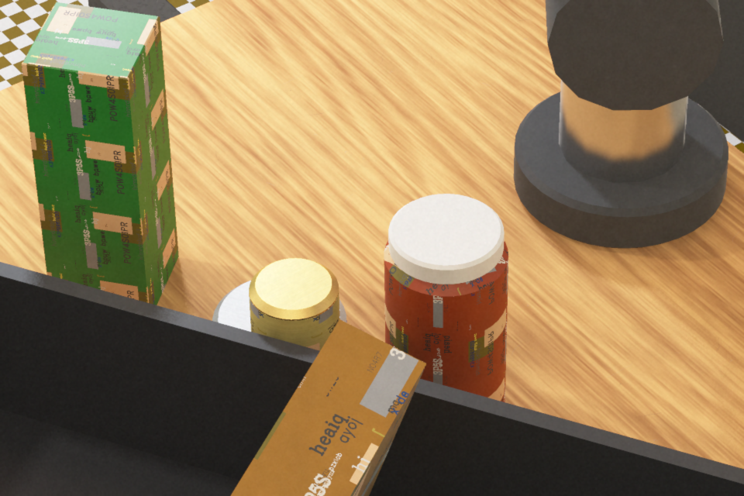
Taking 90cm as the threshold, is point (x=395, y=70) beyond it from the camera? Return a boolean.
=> True
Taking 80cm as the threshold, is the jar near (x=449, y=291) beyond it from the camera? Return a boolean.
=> True
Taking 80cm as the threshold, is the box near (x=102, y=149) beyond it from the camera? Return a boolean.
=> True
